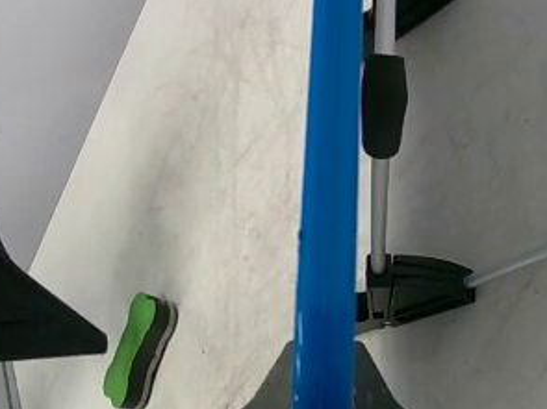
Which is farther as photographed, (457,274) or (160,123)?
(160,123)

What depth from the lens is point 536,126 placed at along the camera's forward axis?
0.26 m

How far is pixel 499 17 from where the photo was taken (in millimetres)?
301

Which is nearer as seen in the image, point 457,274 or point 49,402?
point 457,274

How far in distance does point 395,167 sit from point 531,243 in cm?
9.1

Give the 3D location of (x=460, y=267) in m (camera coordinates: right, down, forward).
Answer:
(0.070, 0.024, 0.265)

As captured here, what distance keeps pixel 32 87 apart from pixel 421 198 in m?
0.58

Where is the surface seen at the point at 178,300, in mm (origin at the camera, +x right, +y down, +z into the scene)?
(-60, 62, 465)

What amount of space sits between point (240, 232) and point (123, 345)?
0.380ft

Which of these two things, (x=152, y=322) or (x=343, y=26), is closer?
(x=343, y=26)

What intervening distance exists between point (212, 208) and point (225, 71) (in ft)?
0.36

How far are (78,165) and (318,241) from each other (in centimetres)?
71.0

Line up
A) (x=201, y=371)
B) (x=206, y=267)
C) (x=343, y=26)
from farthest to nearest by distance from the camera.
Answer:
(x=206, y=267), (x=201, y=371), (x=343, y=26)

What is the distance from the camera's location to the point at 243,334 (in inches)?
15.25

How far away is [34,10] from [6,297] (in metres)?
0.42

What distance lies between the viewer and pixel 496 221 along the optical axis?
0.866 ft

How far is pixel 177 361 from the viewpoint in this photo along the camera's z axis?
44.0 centimetres

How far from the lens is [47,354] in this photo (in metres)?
0.43

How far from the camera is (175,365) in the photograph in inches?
17.36

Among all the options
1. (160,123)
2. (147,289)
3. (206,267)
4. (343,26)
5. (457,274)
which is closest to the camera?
(343,26)

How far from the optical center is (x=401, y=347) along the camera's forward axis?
0.28m

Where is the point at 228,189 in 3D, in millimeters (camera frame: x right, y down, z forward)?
(-27, -8, 459)

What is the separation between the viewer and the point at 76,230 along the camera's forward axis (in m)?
0.70
